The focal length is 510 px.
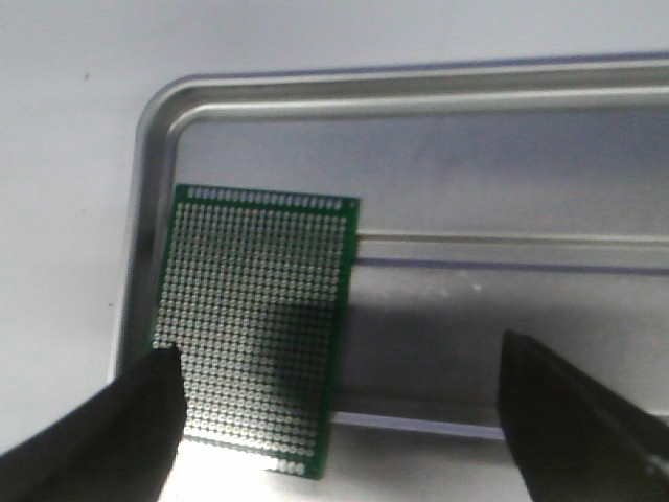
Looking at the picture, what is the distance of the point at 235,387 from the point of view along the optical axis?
157mm

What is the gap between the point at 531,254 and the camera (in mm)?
145

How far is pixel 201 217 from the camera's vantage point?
166mm

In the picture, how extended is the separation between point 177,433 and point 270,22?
13.2 centimetres

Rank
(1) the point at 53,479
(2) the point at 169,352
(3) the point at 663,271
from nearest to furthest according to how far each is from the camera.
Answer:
(1) the point at 53,479 < (2) the point at 169,352 < (3) the point at 663,271

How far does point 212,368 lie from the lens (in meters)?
0.159

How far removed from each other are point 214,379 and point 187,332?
0.056 ft

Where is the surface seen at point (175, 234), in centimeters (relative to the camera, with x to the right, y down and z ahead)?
(-5.0, -0.1, 16.7)

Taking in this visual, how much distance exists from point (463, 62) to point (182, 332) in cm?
12.1

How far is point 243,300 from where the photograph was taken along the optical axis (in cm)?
16.0

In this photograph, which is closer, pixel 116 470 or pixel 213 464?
pixel 116 470

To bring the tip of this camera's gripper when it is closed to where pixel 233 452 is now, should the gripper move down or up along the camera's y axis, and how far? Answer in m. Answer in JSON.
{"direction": "down", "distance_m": 0.031}

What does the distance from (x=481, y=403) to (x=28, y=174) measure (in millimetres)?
170

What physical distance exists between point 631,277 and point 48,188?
0.617 ft

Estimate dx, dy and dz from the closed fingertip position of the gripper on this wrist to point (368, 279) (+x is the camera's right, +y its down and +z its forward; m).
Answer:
(0.008, -0.020, 0.037)

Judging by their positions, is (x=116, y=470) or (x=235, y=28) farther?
(x=235, y=28)

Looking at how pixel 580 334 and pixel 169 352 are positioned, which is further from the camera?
pixel 580 334

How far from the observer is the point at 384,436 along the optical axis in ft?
0.478

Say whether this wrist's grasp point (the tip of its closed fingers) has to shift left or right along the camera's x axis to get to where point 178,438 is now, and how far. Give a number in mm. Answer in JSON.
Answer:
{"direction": "left", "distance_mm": 36}

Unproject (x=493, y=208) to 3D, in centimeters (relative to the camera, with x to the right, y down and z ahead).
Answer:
(4.7, -0.9, 14.9)

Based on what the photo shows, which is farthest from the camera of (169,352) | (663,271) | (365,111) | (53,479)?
(365,111)

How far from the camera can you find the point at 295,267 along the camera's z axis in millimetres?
158

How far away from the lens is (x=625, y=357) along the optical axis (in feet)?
0.450

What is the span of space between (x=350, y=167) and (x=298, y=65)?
0.132 feet

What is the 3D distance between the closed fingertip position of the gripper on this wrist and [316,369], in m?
0.037

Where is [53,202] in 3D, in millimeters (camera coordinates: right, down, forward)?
(-97, -13, 182)

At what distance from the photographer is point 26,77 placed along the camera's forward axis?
192 millimetres
